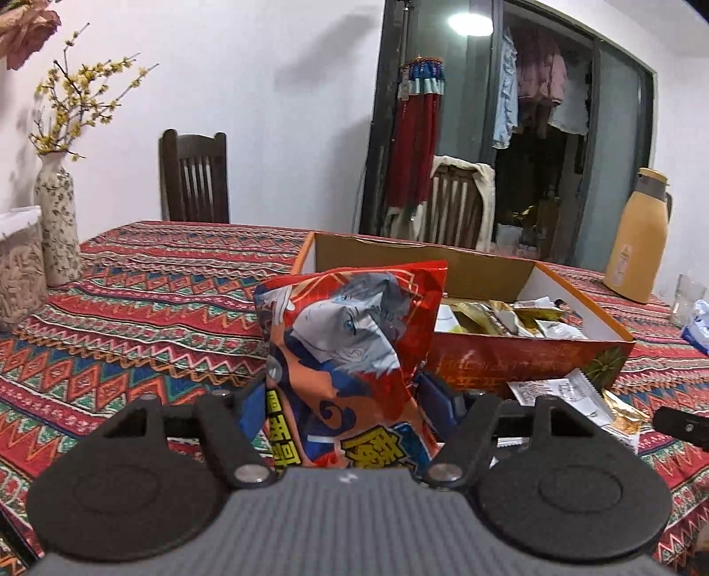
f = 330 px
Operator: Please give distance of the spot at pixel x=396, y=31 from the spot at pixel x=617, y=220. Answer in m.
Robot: Roughly 2.19m.
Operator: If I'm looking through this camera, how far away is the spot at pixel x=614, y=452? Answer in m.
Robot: Roughly 0.05m.
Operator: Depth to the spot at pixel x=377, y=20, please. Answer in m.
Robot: Roughly 1.46m.
